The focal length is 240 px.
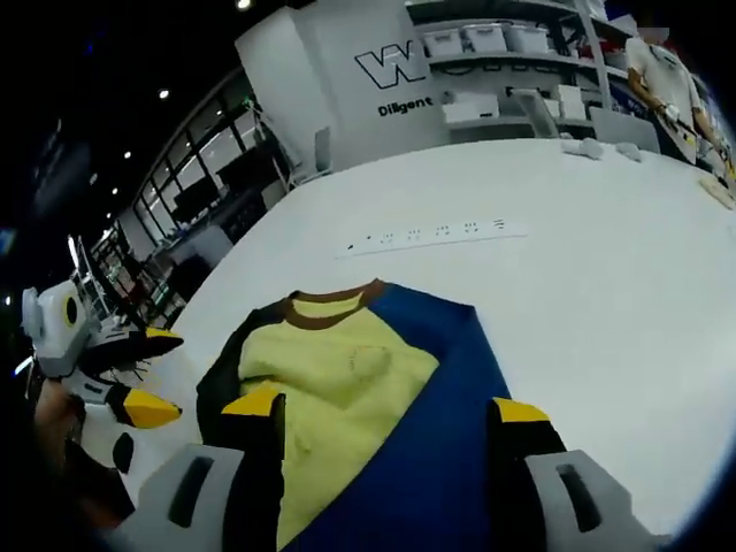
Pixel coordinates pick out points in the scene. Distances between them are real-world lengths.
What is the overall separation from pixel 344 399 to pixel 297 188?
984 mm

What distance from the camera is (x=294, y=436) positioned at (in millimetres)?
158

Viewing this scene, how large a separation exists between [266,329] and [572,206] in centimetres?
48.8

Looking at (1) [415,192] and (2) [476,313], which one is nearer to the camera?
(2) [476,313]

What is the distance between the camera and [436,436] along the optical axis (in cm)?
12.9

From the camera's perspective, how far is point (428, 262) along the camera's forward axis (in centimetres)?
29.3

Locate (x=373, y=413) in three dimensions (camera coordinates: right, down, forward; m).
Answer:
(-0.006, 0.086, 0.150)

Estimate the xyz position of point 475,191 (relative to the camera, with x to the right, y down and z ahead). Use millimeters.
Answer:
(174, -179, 400)

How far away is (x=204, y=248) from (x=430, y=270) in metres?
2.33

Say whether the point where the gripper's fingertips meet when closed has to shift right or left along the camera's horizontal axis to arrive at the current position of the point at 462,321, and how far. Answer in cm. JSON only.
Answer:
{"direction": "right", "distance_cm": 6.0}

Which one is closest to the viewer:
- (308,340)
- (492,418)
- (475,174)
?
(492,418)

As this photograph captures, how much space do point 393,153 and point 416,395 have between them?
250.5 centimetres

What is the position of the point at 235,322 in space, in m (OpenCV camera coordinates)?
(-0.238, 0.056, 0.341)

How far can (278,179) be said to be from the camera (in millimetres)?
2171

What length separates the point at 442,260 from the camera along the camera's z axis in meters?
0.29

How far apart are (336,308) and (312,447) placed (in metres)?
0.17

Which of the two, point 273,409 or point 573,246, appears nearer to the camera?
point 273,409

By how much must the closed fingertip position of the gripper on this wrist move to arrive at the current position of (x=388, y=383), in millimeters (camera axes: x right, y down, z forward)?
(-7, 11, 33)

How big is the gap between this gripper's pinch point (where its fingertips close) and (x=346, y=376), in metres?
0.07

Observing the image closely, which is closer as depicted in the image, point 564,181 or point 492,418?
point 492,418

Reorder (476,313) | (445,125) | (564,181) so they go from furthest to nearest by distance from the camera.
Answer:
(445,125)
(564,181)
(476,313)

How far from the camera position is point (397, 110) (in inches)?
74.61

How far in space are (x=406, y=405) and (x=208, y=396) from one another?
0.737 feet

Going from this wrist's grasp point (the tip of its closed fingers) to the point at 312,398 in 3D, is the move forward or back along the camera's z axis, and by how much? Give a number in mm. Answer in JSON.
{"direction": "forward", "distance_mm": 65}

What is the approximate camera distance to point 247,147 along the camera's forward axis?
2.69 meters

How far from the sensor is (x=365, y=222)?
1.434 ft

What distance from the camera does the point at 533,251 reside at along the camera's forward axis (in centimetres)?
24.8
